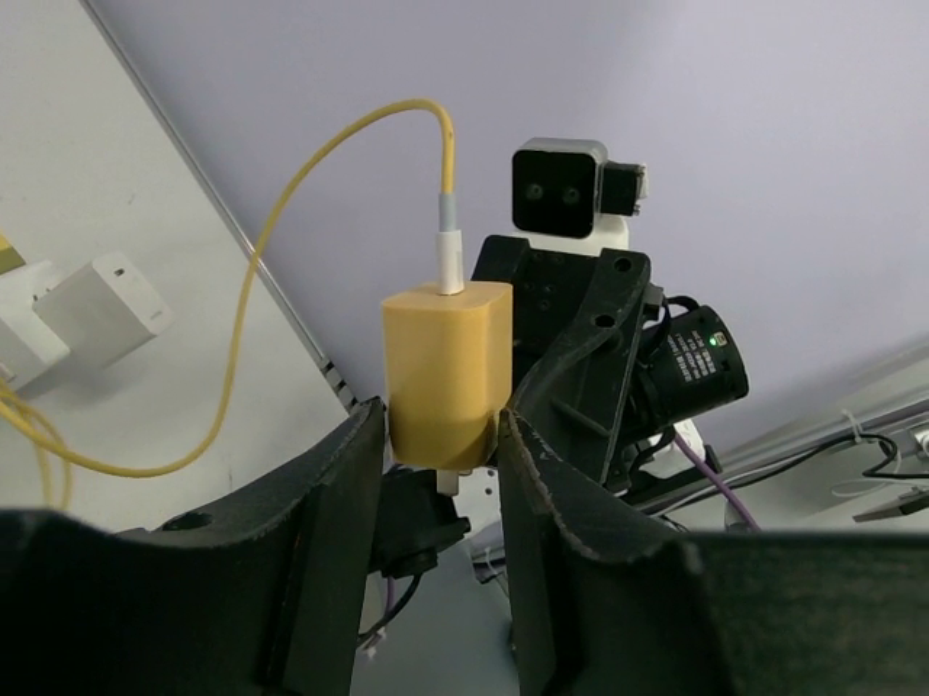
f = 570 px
Q1. To place a cup beside the white plug at pixel 105,311 on the side away from the yellow plug at pixel 446,341, should it go right or left of the white plug at pixel 105,311 in the image?
A1. left

Q2. From the camera's view, to catch the yellow plug at pixel 446,341 before it topples sideways into the white plug at pixel 105,311, put the support on its left or right side?
A2. left

